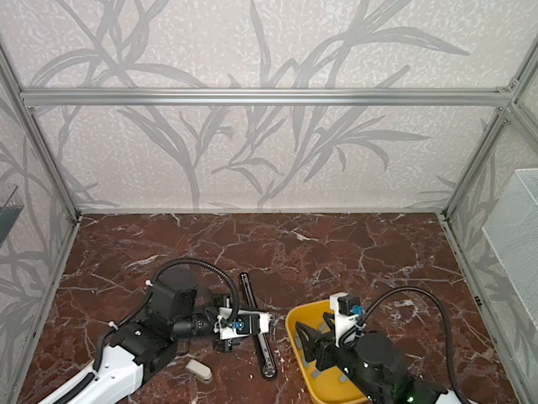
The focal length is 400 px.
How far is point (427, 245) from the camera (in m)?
1.167
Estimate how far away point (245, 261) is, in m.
1.121
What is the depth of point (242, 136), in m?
1.082
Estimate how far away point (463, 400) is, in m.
0.570
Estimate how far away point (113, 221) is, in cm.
122.4
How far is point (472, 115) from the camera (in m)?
1.032
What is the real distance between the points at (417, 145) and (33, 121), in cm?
102.4
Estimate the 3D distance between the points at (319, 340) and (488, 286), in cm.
67.1
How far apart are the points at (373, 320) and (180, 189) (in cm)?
67.8
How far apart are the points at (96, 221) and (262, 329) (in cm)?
79.8
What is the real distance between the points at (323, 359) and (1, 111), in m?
0.905
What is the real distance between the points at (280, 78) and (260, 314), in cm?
61.4
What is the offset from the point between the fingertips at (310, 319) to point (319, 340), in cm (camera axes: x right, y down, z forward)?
0.2, 2.2, -9.0
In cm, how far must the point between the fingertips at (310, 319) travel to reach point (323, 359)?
11.0
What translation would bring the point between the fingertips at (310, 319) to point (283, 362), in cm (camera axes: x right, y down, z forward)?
-4.4, 12.3, 11.9
